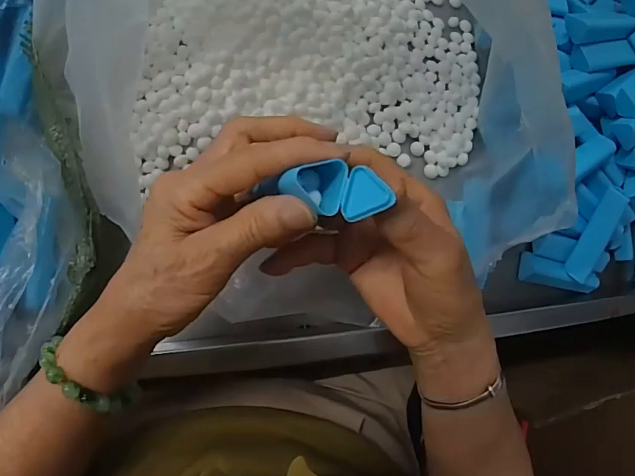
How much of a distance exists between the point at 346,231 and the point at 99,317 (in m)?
0.15

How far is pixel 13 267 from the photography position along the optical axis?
0.737ft

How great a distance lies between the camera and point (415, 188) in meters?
0.24

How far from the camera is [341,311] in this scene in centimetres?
36.3

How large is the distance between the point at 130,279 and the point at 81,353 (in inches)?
2.00

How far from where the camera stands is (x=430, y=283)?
0.22 m

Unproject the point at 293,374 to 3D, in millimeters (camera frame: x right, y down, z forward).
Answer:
(-20, 120, 400)

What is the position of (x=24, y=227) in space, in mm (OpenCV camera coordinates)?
(-161, -10, 223)

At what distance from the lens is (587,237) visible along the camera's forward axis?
362 mm

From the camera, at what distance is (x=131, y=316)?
211mm

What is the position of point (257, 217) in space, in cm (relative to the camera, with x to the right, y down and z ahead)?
(-2.7, -0.9, 21.4)

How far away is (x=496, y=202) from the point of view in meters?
0.33

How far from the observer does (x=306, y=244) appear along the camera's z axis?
266mm

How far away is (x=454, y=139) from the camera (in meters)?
0.36

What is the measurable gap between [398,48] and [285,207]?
0.21m
